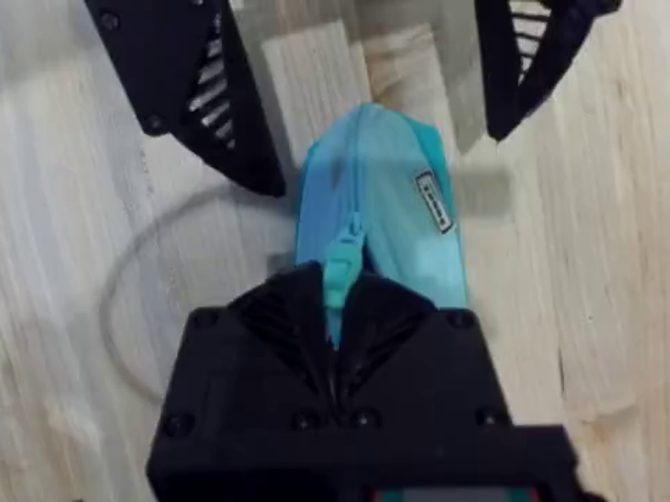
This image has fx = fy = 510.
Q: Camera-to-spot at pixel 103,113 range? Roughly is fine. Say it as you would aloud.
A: twenty-nine centimetres
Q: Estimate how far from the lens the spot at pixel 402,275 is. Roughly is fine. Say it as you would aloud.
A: twenty-two centimetres
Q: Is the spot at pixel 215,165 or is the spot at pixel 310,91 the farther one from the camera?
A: the spot at pixel 310,91
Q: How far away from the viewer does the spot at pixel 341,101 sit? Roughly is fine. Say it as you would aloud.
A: thirty centimetres
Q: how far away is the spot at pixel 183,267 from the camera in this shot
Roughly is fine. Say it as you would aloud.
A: thirty-one centimetres
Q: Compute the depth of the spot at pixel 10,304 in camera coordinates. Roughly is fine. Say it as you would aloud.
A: thirty-one centimetres
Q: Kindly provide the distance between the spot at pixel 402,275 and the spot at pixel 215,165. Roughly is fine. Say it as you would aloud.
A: nine centimetres
